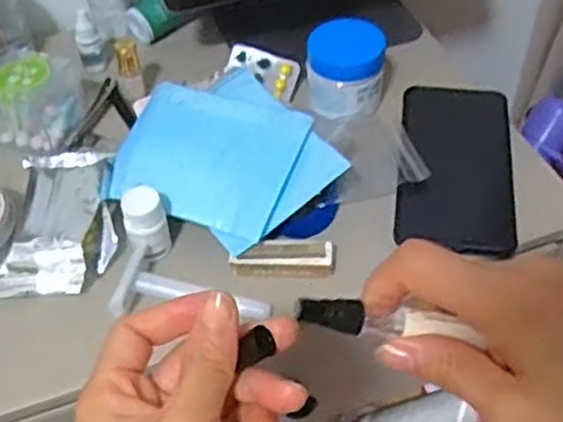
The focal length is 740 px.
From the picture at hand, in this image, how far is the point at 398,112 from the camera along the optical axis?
1.851 feet

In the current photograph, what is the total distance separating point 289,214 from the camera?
0.481 metres

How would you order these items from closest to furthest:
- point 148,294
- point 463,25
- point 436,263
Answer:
point 436,263, point 148,294, point 463,25

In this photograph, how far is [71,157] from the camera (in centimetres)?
54.1

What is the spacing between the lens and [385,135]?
54.2 cm

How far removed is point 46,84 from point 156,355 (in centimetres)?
31.8

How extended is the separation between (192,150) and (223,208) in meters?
0.051

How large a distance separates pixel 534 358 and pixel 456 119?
0.339 meters

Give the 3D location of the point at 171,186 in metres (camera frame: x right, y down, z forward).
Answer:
(-0.074, -0.017, 0.497)

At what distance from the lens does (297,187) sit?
0.485 meters

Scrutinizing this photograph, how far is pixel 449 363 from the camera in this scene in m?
0.277

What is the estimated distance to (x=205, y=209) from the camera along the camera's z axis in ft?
1.595

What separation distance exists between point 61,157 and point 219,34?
215 millimetres

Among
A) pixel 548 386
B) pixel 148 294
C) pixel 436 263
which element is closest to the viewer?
pixel 548 386

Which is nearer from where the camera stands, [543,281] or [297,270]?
[543,281]

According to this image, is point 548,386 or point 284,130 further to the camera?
point 284,130

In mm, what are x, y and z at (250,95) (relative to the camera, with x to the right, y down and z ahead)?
(-22, -83, 532)

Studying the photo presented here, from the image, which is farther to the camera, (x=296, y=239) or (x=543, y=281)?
(x=296, y=239)

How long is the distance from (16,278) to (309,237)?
0.634 ft

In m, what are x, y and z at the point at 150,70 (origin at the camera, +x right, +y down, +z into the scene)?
(-0.112, -0.120, 0.632)

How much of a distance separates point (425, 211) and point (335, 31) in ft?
0.507

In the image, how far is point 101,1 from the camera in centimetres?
62.8

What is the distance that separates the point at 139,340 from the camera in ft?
0.998
